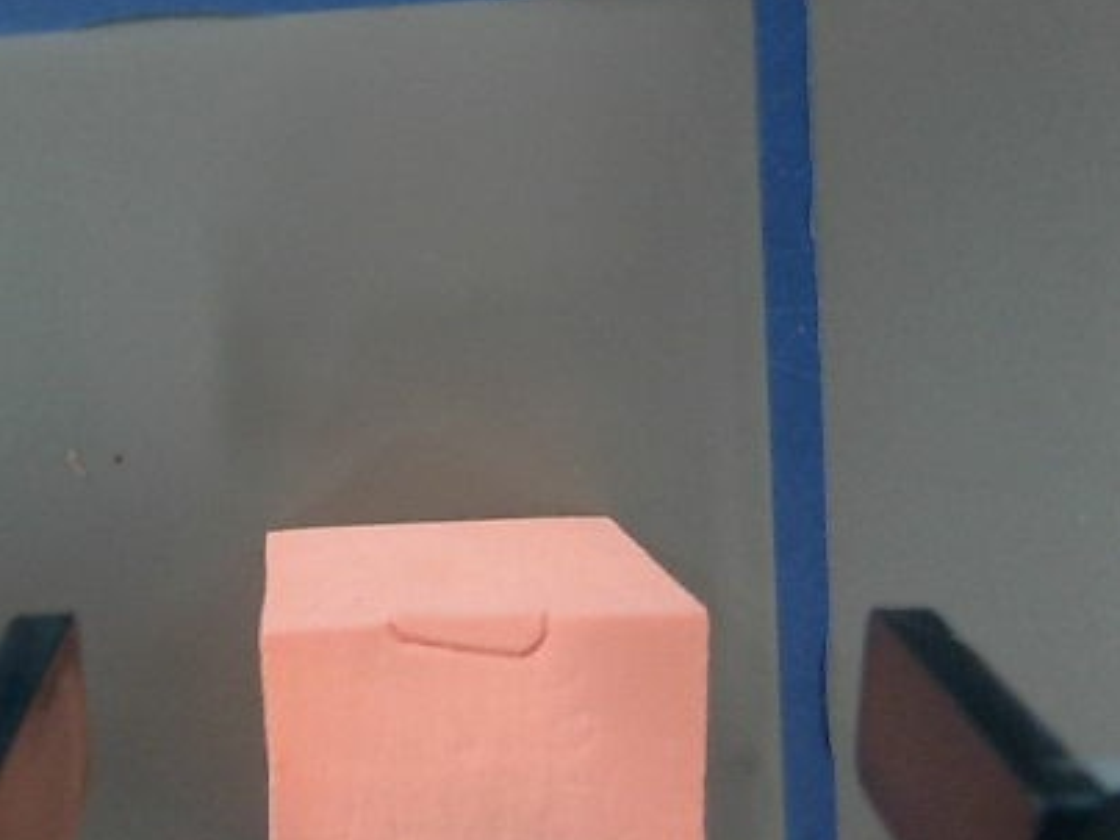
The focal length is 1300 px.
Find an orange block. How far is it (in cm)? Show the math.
Pixel: (492, 686)
Edge pixels: (270, 760), (702, 760)
Size in pixels = 702 - 270 = 432 px
True size ≈ 5.6 cm
Depth = focal length * true size / size in pixels = 1300 * 5.6 / 432 = 16.9 cm
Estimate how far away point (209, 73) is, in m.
0.218
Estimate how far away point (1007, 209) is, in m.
0.228
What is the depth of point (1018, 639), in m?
0.234
